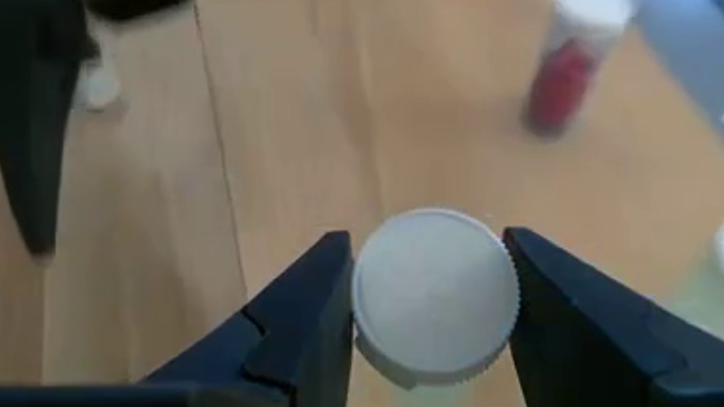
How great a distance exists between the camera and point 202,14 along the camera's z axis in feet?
0.92

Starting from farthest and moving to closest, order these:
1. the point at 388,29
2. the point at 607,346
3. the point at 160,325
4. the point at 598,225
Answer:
1. the point at 160,325
2. the point at 388,29
3. the point at 598,225
4. the point at 607,346

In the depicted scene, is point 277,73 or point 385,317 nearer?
point 385,317

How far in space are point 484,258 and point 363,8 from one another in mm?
215

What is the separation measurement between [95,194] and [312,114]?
0.695 feet

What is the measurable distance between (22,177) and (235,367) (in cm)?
15.0

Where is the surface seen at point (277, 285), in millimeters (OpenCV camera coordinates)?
(-11, 11, 84)

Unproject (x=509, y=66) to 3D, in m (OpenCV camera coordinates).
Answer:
(0.065, -0.060, 0.266)

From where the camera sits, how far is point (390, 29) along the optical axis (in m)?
0.28

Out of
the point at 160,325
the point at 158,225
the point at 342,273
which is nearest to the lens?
the point at 342,273

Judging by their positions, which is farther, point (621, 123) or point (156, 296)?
point (156, 296)

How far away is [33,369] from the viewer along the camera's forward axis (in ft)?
1.10

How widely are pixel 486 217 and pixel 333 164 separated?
6.0 cm

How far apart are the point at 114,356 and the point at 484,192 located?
0.23 meters

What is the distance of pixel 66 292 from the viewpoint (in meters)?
0.36

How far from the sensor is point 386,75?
261mm

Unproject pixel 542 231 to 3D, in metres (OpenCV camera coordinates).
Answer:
(0.064, 0.010, 0.222)

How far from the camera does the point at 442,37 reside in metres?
0.28

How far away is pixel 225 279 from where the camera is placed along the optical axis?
368 millimetres

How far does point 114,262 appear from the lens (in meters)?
0.37

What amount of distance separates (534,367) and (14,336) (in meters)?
0.34

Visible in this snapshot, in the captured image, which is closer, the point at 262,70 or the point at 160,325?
the point at 262,70

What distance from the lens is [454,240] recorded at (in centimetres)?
9.5
